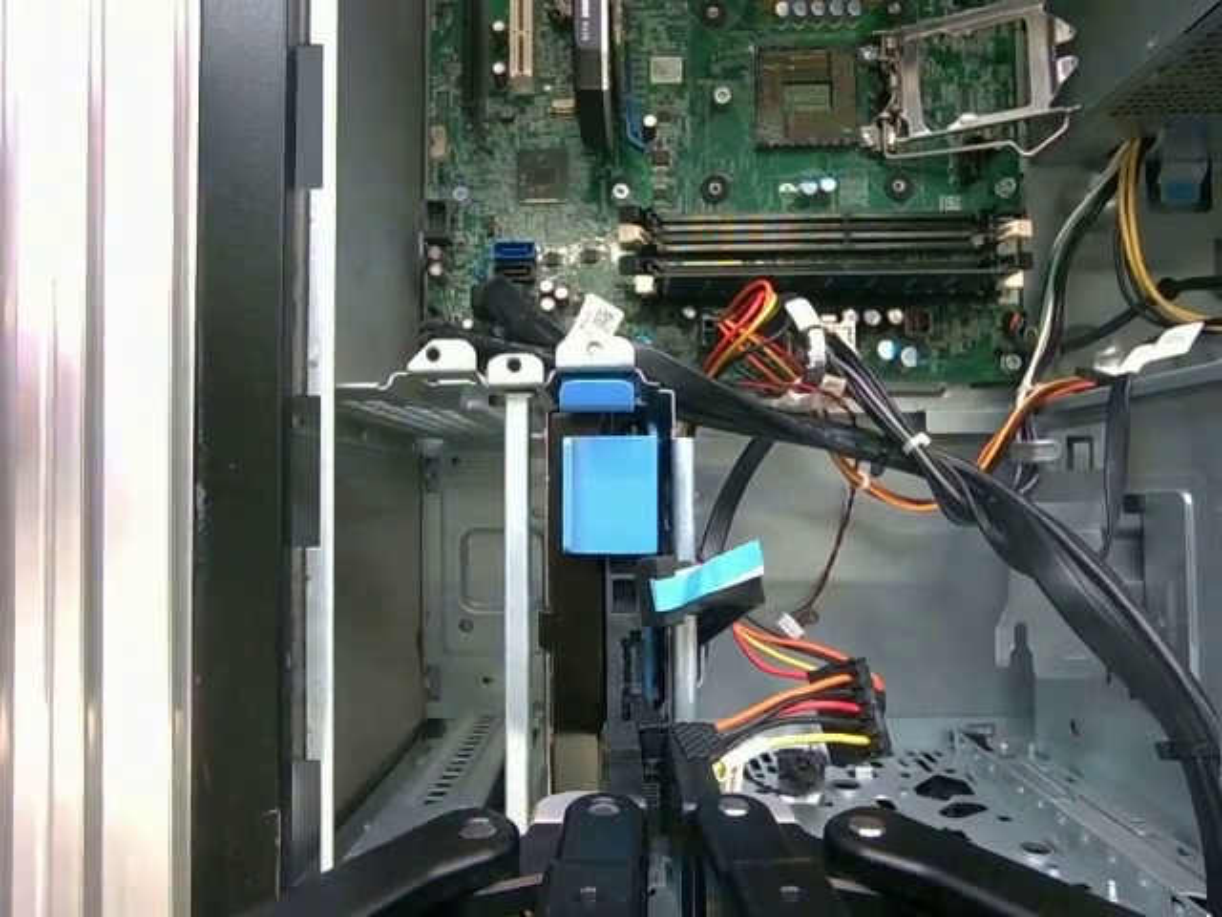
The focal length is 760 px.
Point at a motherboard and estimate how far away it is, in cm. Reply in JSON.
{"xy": [646, 153], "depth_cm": 31.3}
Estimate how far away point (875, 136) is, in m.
0.309
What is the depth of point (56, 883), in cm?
32.9
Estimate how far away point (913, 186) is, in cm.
31.0
